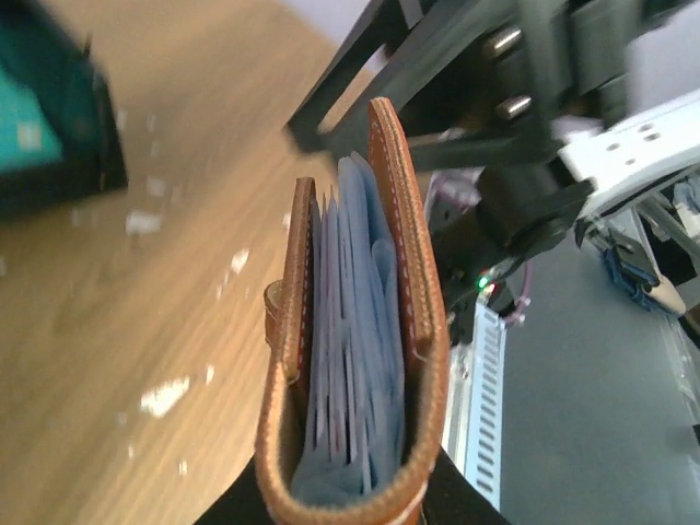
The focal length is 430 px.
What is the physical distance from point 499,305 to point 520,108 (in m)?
0.363

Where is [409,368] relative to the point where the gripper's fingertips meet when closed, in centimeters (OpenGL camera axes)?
(0.9, 1.9, 3.0)

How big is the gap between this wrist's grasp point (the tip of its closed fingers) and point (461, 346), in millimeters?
327

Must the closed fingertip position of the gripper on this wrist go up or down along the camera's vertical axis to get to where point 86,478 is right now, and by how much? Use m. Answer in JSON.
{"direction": "down", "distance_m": 0.066}

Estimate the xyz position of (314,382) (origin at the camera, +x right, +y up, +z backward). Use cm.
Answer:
(-0.5, -1.8, -6.6)

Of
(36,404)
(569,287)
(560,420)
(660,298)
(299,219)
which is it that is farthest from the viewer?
(660,298)

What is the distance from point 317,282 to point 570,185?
0.332 metres

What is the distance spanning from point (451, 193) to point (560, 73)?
394mm

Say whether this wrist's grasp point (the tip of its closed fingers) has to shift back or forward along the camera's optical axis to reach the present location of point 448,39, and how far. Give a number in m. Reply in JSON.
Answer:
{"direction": "forward", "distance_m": 0.032}

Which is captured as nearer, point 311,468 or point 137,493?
point 311,468

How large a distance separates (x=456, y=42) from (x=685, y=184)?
157.3 cm

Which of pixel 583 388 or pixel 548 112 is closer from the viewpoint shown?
pixel 548 112

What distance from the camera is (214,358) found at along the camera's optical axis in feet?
0.877

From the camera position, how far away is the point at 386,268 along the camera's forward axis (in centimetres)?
7.4

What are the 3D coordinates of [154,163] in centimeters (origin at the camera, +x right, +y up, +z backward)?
(-14.2, 7.6, -31.4)

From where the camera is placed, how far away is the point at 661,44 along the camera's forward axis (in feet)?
1.709

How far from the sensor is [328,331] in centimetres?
6.9

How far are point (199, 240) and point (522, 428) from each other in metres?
0.329

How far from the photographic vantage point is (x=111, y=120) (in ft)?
0.788

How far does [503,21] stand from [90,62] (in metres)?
0.212

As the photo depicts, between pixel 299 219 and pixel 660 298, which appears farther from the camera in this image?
pixel 660 298

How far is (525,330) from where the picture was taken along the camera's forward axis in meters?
0.482

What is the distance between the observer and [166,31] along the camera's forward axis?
39.5cm

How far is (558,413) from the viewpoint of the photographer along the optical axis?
43.9 centimetres

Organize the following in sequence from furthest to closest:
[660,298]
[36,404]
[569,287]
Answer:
[660,298] > [569,287] > [36,404]

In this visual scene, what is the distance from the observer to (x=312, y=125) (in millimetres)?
180

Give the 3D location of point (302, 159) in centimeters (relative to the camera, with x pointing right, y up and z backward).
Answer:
(-4.4, 10.4, -41.4)
